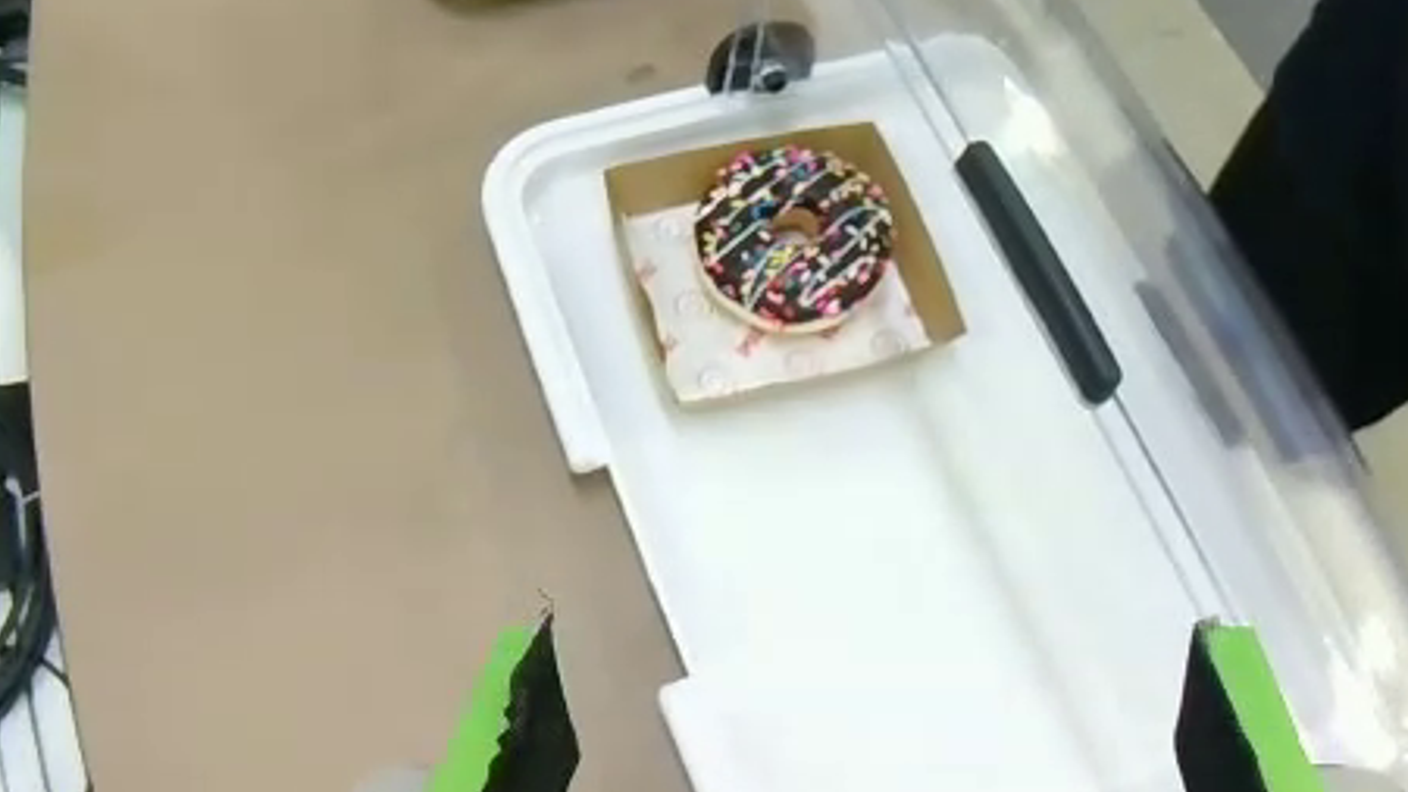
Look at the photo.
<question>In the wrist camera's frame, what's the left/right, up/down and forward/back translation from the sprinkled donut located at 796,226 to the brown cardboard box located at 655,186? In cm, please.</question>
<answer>6.9 centimetres to the left, then 2.2 centimetres up, then 1.2 centimetres forward.</answer>
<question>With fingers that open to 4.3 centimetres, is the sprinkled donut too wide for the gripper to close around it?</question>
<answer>Yep.</answer>
